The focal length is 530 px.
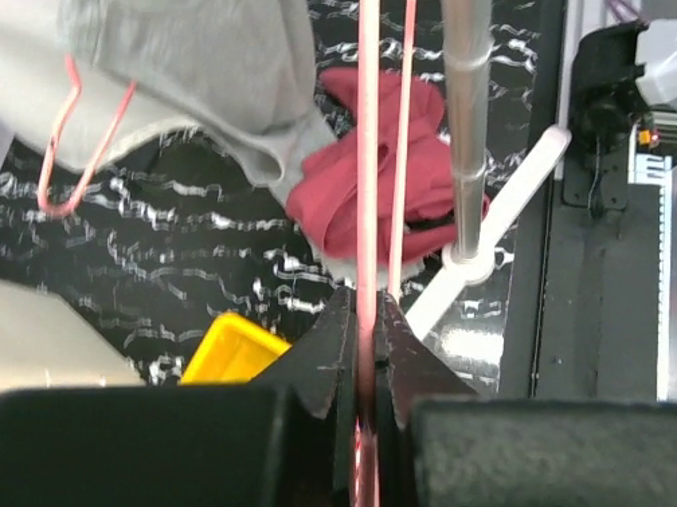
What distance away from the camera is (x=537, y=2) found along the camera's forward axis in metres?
0.659

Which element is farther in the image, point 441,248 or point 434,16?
point 434,16

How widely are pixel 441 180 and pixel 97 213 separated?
1.478ft

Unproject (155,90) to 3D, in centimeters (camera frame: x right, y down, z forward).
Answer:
(-11.5, -10.3, 33.3)

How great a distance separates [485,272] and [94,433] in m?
0.554

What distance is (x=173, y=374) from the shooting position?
0.626 meters

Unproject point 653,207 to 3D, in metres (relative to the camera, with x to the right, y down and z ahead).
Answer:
(0.354, -0.052, 0.559)

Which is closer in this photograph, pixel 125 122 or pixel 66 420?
pixel 66 420

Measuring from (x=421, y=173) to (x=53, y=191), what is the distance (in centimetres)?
50.3

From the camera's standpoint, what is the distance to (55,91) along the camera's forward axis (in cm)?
56.3

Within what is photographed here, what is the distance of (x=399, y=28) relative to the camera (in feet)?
2.256

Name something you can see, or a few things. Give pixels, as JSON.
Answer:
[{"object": "pink hanger wire", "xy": [370, 106]}]

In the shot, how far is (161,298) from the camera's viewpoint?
654 mm

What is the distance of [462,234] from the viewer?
470 mm

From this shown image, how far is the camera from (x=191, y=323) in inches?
25.11

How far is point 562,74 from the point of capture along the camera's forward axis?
626mm

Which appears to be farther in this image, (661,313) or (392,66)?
(392,66)

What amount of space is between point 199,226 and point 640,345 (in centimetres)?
52.5
